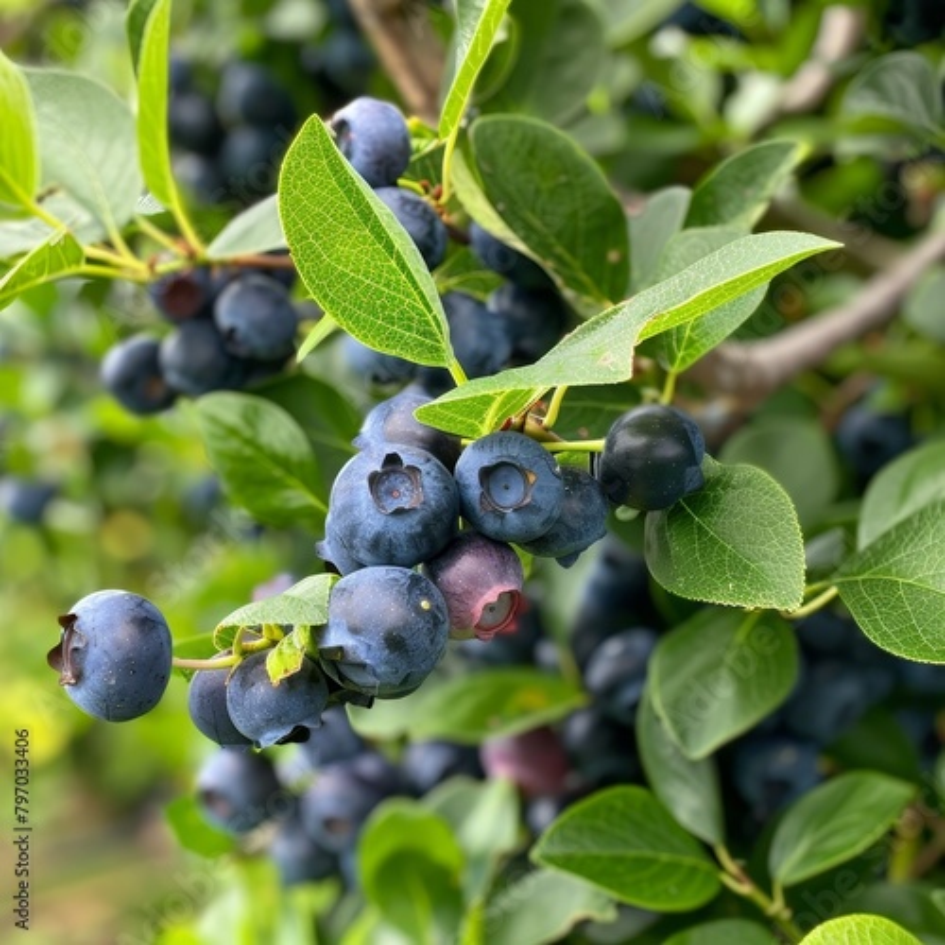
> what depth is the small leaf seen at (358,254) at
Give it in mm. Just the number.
222
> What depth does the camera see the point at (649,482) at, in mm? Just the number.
232
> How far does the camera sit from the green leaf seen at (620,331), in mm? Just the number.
209
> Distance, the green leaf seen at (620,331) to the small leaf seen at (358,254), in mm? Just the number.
35
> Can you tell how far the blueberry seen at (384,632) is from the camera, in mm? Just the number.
209
